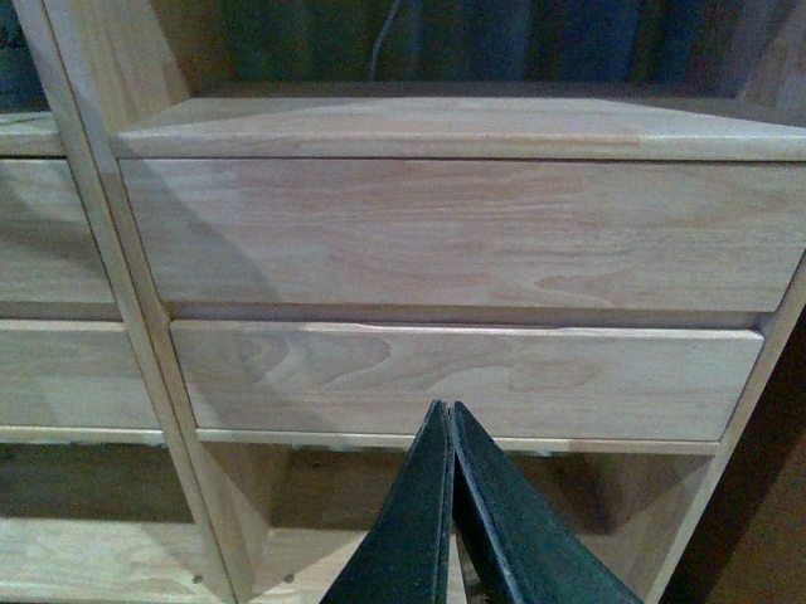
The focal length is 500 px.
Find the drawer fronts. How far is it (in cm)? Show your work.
Location: (454, 378)
Edges: (184, 376), (742, 386)
Span in pixels = √((742 − 184)² + (386 − 376)²) = 558 px
Real span ≈ 55.4 cm
Distance from the camera = focal length × real span / span in pixels = 500 × 55.4 / 558 = 49.6 cm
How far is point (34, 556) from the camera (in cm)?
83.7
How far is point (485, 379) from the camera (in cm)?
49.2
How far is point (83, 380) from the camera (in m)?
0.517
